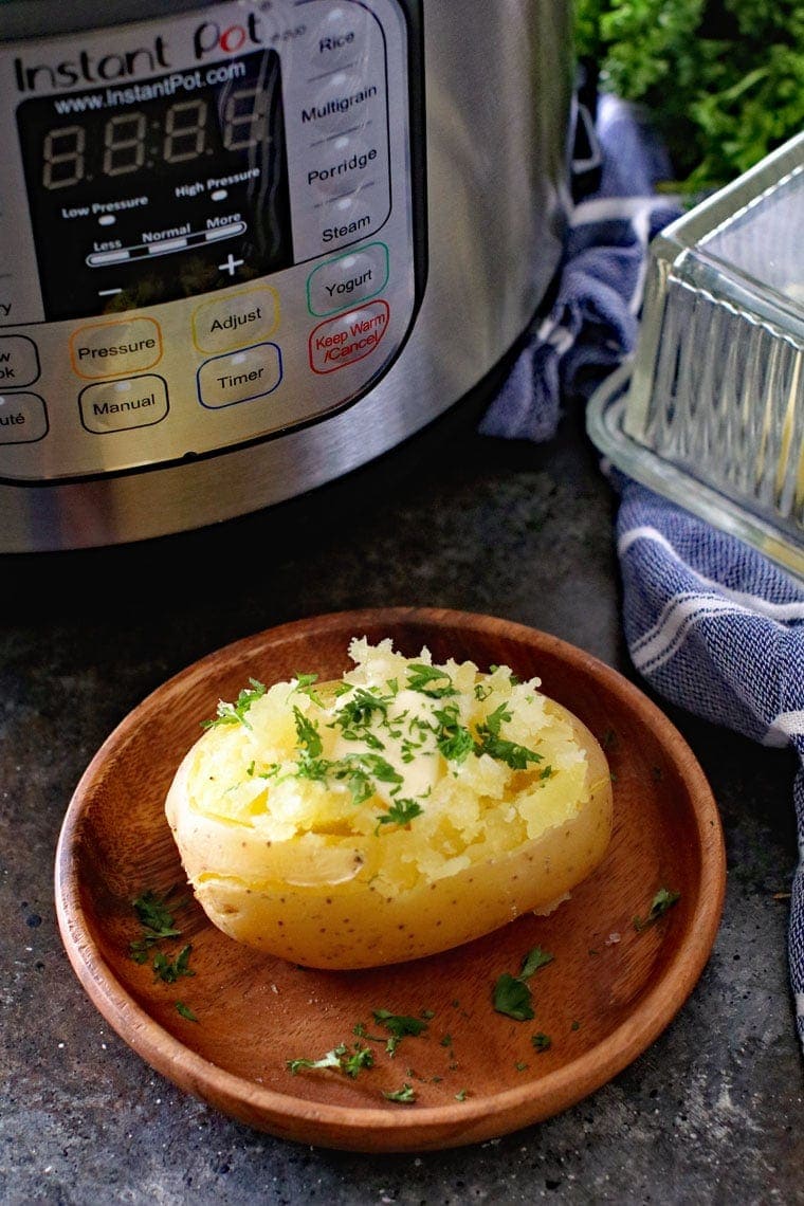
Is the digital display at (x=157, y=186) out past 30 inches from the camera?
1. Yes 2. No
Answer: 2
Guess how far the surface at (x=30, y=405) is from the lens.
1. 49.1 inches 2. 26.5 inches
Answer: 2
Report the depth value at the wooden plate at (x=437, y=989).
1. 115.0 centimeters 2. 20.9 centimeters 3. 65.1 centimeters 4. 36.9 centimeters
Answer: 3
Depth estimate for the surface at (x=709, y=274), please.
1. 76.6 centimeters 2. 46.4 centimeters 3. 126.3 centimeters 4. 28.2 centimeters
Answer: 1
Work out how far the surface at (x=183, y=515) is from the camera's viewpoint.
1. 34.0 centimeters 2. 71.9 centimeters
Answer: 2
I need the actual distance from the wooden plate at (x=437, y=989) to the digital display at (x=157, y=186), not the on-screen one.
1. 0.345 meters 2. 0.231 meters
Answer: 2
